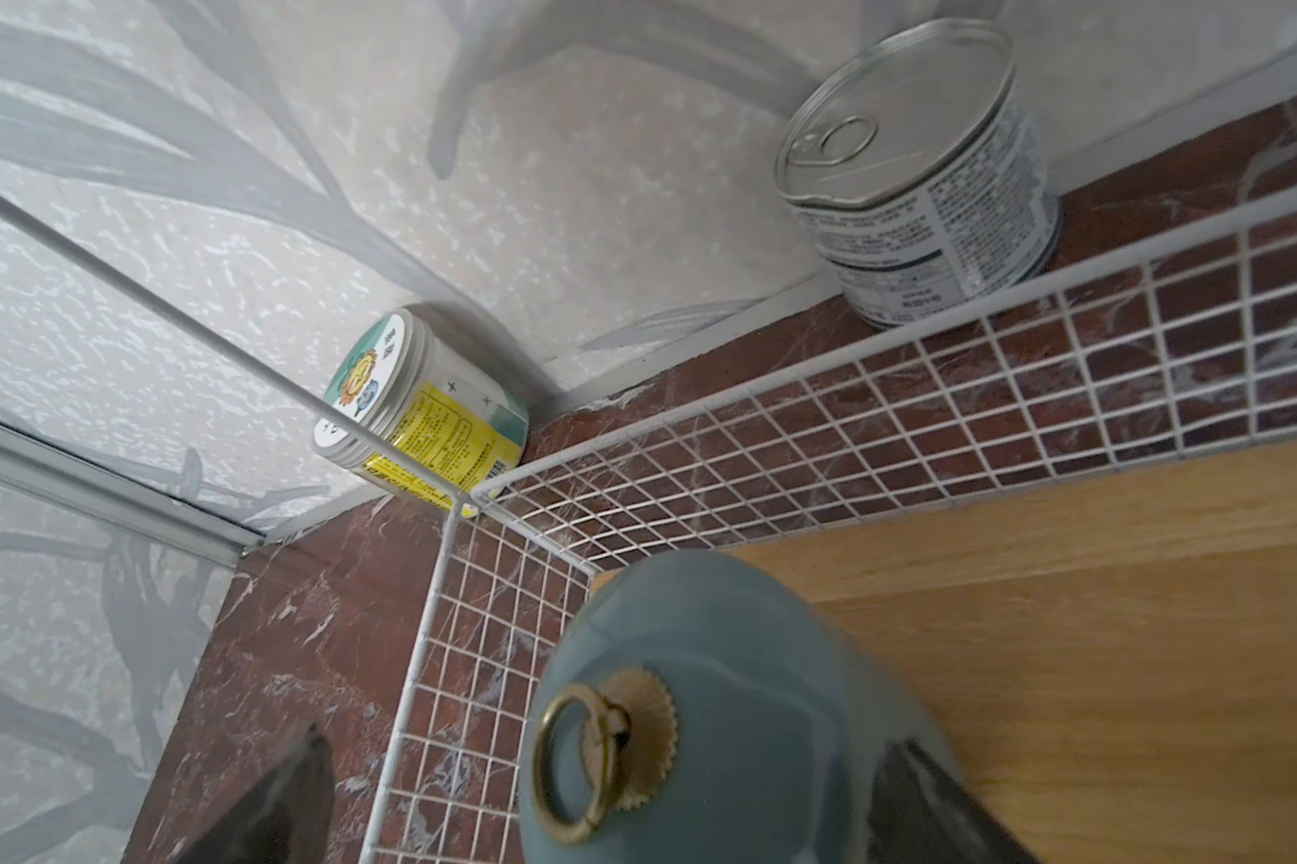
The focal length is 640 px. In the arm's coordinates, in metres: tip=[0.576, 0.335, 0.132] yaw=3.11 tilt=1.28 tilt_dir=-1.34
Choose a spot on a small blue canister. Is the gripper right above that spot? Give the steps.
Small blue canister: at (716, 719)
Going straight down, the gripper lands at: (677, 789)
Error right in the image ~ 0.007 m
Error up in the image ~ 0.009 m
Image right, in the arm's axes = (cos(yaw), sin(yaw)) = (cos(3.11), sin(3.11)) = (-1.000, 0.032)
Image up, in the arm's axes = (-sin(yaw), cos(yaw)) = (-0.032, -1.000)
Move = error right * image right + error up * image up = 0.007 * (-1.000, 0.032) + 0.009 * (-0.032, -1.000) = (-0.007, -0.009) m
Target = tip + move = (0.576, 0.335) + (-0.007, -0.009) = (0.569, 0.326) m
Distance to move = sqrt((-0.007)**2 + (-0.009)**2) = 0.011 m
Lined up (within 0.02 m)? 0.011 < 0.02, so yes
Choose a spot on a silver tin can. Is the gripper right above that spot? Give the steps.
Silver tin can: at (912, 171)
Going straight down, the gripper lands at: (677, 789)
Error right in the image ~ 0.071 m
Error up in the image ~ 0.147 m
Image right, in the arm's axes = (cos(yaw), sin(yaw)) = (cos(3.11), sin(3.11)) = (-1.000, 0.032)
Image up, in the arm's axes = (-sin(yaw), cos(yaw)) = (-0.032, -1.000)
Move = error right * image right + error up * image up = 0.071 * (-1.000, 0.032) + 0.147 * (-0.032, -1.000) = (-0.076, -0.145) m
Target = tip + move = (0.576, 0.335) + (-0.076, -0.145) = (0.500, 0.190) m
Distance to move = sqrt((-0.076)**2 + (-0.145)**2) = 0.164 m
Lined up (within 0.02 m)? 0.164 >= 0.02, so no
